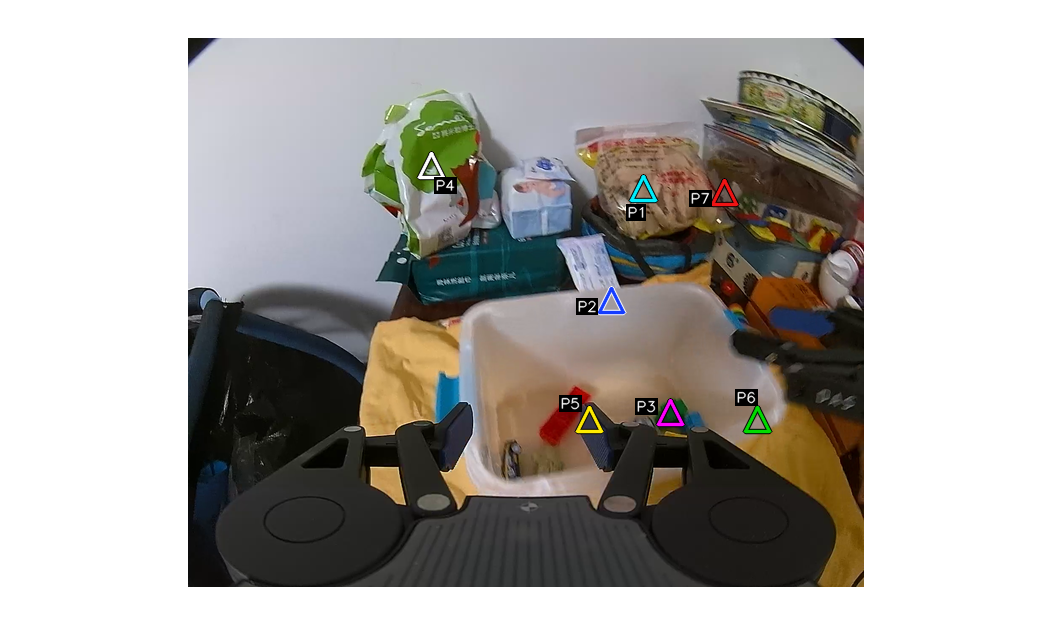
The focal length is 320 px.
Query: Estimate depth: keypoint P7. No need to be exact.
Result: Approximately 0.50 m
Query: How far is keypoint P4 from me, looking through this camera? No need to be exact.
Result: Approximately 0.43 m
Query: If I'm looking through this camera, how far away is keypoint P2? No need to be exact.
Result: Approximately 0.31 m
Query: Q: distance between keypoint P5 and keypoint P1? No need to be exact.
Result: Approximately 0.48 m
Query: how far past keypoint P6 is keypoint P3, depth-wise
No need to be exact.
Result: Approximately 0.14 m
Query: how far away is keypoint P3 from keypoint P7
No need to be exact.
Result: Approximately 0.47 m
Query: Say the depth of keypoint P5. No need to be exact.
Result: Approximately 0.12 m
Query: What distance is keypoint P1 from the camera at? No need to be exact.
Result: Approximately 0.46 m
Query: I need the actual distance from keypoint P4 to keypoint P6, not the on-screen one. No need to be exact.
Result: Approximately 0.53 m
